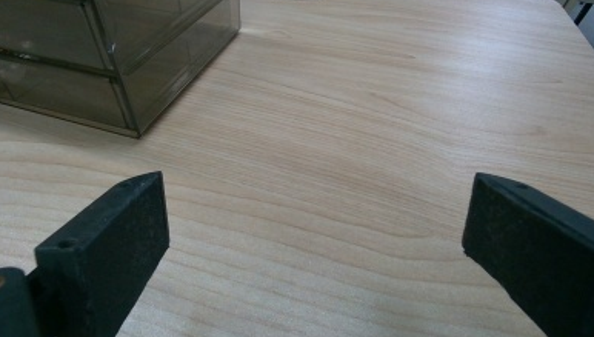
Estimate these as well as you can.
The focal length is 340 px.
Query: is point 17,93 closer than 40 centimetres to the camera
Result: Yes
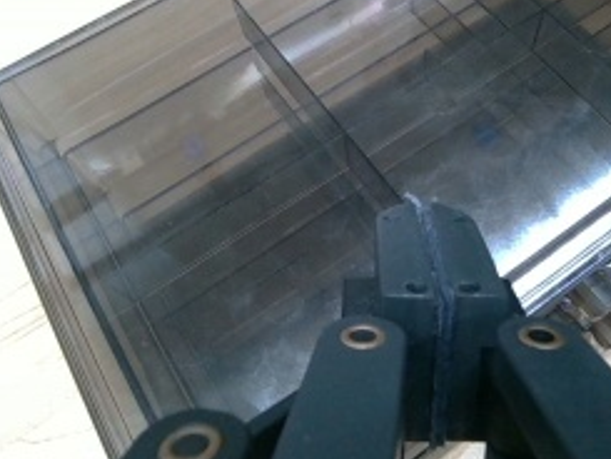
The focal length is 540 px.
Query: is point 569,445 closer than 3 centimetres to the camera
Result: No
